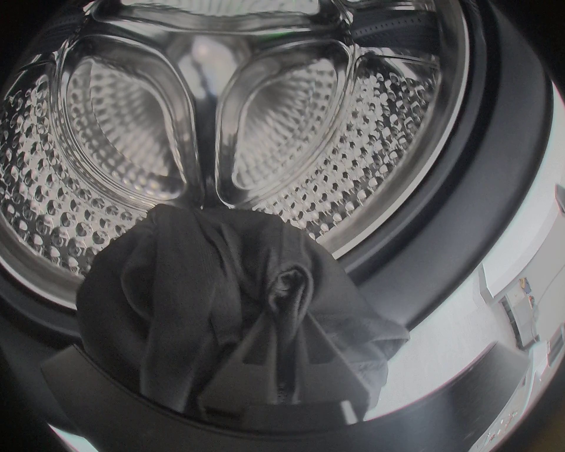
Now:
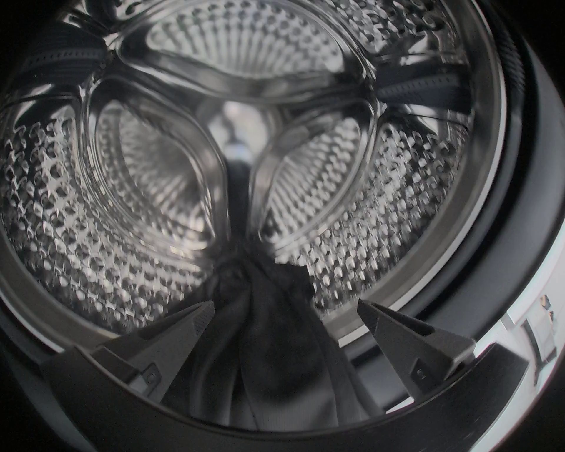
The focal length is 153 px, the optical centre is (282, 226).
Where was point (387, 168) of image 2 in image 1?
[364, 111]
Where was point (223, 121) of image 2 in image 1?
[192, 60]
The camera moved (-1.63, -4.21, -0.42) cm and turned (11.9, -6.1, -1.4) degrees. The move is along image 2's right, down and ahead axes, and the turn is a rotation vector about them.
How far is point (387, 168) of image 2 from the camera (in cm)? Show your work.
Same point in image 1: (364, 111)
Lens distortion: too large to triangulate
Estimated depth ≈ 20.3 cm
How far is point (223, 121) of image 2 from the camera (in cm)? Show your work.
Same point in image 1: (192, 60)
Lens distortion: too large to triangulate
Estimated depth ≈ 15.2 cm
